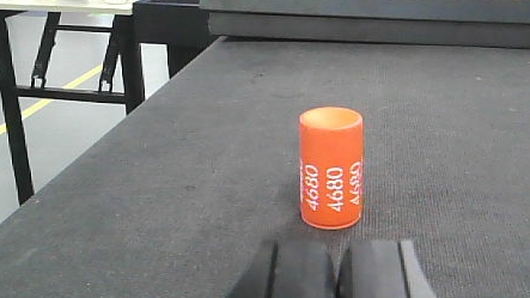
**In this image, which is closer: the upright orange cylinder or the side table?**
Of the upright orange cylinder and the side table, nearest the camera position is the upright orange cylinder.

**What does the upright orange cylinder measure across? Use inches.**
A gripper closing on the upright orange cylinder needs an opening of about 1.8 inches.

**What is the real-world size of the upright orange cylinder at its longest? Use inches.**
Tip to tip, the upright orange cylinder measures about 3.5 inches.

